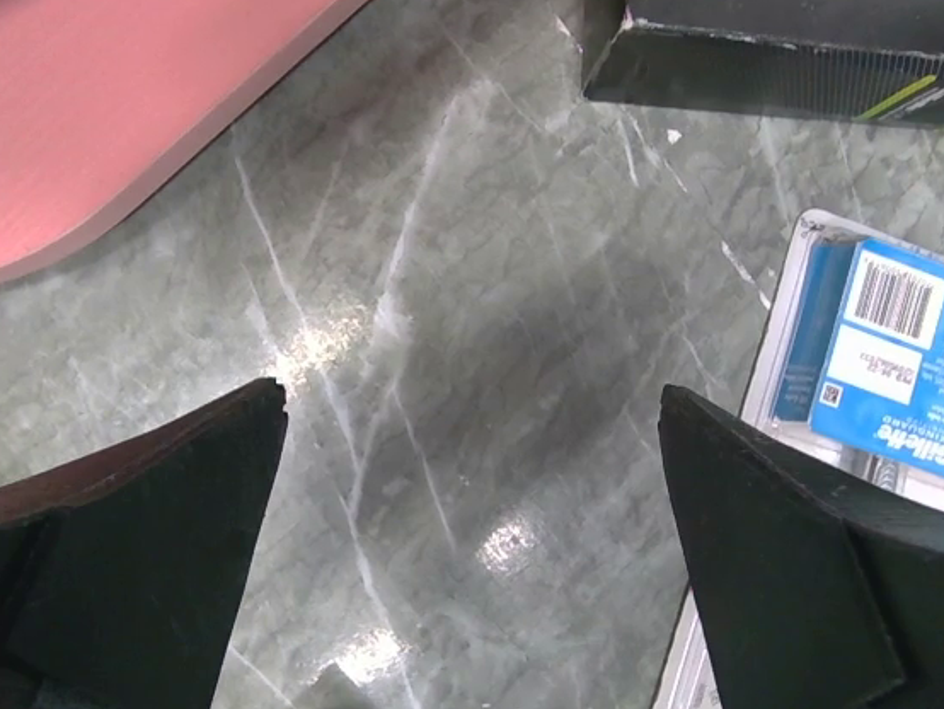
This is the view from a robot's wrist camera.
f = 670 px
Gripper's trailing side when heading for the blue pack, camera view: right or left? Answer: left
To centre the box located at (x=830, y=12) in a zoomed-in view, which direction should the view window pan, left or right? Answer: right
